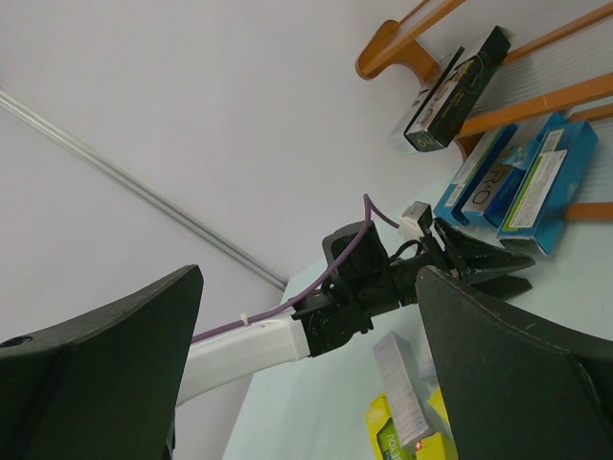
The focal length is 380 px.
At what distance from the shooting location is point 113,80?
2.631 ft

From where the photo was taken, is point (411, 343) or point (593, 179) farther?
point (411, 343)

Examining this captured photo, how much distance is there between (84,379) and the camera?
70 mm

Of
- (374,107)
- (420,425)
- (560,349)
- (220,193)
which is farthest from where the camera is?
(220,193)

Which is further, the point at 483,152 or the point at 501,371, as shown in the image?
the point at 483,152

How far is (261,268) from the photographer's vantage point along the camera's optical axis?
1.15 m

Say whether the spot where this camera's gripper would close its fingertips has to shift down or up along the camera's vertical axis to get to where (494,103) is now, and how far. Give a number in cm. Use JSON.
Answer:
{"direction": "up", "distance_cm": 20.9}

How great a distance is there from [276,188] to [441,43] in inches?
18.88

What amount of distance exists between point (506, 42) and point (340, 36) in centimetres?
26.1

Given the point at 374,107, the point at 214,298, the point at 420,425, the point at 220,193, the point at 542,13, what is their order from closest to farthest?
the point at 420,425
the point at 542,13
the point at 374,107
the point at 220,193
the point at 214,298

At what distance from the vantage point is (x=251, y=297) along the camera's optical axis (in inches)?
44.79

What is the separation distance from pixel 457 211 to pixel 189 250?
2.636 ft

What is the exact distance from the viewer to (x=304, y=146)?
2.584 feet

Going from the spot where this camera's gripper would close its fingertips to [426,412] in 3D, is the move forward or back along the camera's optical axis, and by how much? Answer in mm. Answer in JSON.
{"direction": "forward", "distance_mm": 290}

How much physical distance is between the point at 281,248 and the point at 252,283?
7.15 inches

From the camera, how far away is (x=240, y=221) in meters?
1.03

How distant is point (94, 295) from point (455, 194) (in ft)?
2.84

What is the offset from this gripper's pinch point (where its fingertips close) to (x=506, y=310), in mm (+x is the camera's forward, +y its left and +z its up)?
(-54, -48, 0)

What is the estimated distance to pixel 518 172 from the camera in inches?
19.74

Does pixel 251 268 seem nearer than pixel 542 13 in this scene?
No

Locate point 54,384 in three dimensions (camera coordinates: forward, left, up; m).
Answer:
(0.062, 0.048, -0.024)

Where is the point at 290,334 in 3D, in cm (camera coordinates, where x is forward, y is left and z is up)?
(42.7, 4.1, -10.4)

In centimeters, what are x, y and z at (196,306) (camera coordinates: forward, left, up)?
(14.0, 5.0, -2.3)

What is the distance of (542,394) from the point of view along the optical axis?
0.07 metres

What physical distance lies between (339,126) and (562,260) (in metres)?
0.46

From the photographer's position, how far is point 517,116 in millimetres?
419

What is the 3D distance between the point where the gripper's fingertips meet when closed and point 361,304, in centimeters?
31.0
